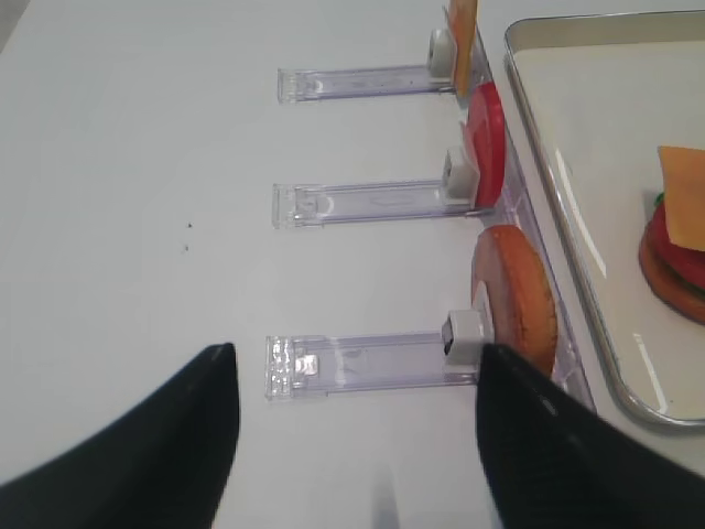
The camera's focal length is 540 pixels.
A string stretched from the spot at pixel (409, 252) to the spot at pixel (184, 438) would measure 31.3 centimeters.
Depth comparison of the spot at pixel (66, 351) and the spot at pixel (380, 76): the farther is the spot at pixel (380, 76).
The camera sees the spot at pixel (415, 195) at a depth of 41.4 centimeters.
